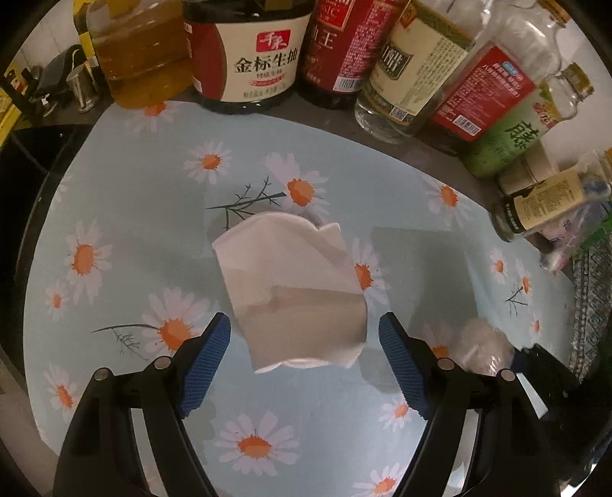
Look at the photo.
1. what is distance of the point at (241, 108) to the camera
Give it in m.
~0.166 metres.
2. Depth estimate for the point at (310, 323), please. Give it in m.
~0.107 metres.
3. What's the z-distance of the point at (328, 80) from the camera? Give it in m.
~0.158 metres.
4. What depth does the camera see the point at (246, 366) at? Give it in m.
~0.137 metres.
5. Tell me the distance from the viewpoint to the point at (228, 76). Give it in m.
~0.130 metres.
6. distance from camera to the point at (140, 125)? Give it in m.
~0.156 metres.
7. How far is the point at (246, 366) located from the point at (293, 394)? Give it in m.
~0.037 metres.
